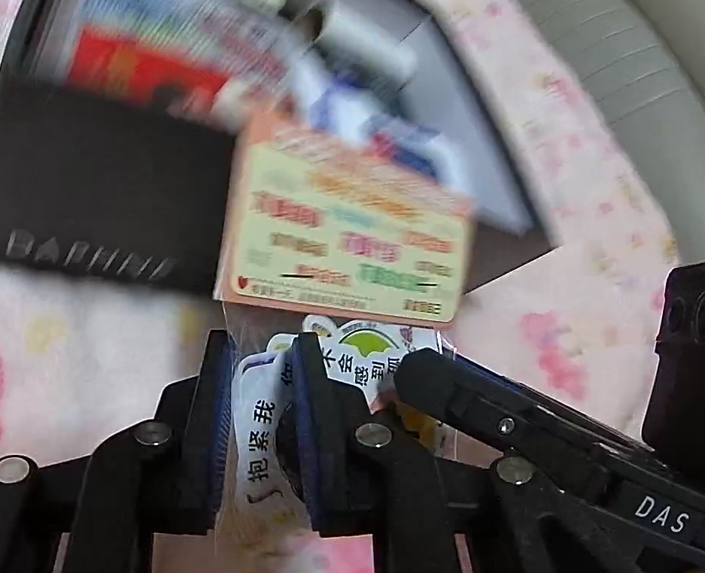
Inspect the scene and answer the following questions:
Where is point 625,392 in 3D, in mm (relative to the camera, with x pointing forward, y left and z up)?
(405, -283, -114)

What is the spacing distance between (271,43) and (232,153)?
187 millimetres

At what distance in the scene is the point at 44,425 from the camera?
13.8 centimetres

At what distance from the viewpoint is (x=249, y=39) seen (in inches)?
10.02

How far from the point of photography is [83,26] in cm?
17.1

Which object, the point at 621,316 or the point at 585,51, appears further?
the point at 585,51

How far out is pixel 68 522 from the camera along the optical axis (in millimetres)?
64

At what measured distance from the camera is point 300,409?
4.19 inches

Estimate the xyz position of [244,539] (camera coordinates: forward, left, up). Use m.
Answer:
(0.172, 0.040, -0.109)

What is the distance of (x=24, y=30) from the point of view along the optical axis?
0.080 m

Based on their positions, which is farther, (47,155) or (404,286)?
(404,286)

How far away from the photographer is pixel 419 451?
0.088m

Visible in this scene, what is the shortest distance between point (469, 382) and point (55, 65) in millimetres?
207

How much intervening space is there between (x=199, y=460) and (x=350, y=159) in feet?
0.341

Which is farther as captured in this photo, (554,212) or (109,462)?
(554,212)

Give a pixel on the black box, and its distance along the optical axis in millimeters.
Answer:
(104, 182), 123 millimeters

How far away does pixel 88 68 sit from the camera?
0.540ft

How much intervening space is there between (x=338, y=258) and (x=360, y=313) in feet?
0.068
